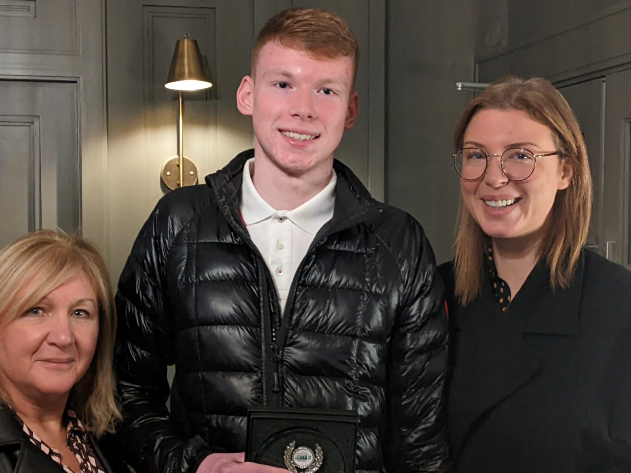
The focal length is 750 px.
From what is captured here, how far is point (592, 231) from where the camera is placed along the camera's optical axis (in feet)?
4.30

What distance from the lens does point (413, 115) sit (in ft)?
6.97

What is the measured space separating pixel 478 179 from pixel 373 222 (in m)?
0.23

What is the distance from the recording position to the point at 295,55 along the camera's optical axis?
144cm

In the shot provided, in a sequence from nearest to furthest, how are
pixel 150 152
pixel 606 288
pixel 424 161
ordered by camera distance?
pixel 606 288 → pixel 424 161 → pixel 150 152

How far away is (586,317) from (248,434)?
0.62 meters

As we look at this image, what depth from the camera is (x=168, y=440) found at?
4.80 ft

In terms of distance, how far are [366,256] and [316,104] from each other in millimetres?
312

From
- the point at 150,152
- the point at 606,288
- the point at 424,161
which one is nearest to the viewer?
the point at 606,288

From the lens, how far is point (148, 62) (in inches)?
126

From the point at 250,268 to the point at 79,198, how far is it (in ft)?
6.56

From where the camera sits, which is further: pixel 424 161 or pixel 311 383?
pixel 424 161

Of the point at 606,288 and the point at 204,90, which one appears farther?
the point at 204,90

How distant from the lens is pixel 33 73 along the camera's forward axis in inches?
123

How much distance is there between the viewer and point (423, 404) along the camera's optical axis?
149 centimetres

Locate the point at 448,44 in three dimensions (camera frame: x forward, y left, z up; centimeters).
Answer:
(171, -30, 43)

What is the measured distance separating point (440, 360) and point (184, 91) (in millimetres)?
2089

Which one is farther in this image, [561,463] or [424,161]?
[424,161]

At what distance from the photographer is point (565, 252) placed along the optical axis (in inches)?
53.1

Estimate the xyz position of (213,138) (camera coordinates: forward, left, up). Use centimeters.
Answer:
(326, 44, 42)

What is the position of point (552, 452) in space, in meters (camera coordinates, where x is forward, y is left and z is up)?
(1.34, -0.42, -0.38)

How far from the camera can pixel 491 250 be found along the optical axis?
145 cm

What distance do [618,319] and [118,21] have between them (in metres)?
2.53
